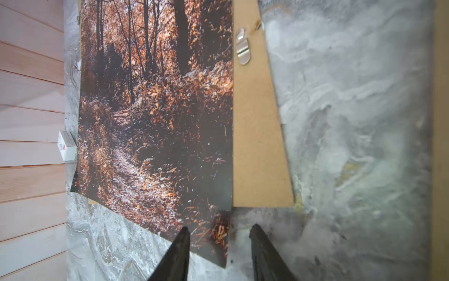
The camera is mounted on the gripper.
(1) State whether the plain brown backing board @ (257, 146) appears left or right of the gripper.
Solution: right
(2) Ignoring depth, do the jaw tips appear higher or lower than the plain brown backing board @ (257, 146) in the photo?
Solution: lower
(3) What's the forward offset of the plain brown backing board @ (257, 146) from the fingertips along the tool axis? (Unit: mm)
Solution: approximately 21 millimeters
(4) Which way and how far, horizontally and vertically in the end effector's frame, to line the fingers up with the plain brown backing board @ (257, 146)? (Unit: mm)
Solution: right by 23 millimeters, then up by 46 millimeters
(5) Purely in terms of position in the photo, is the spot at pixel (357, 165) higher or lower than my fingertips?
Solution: higher
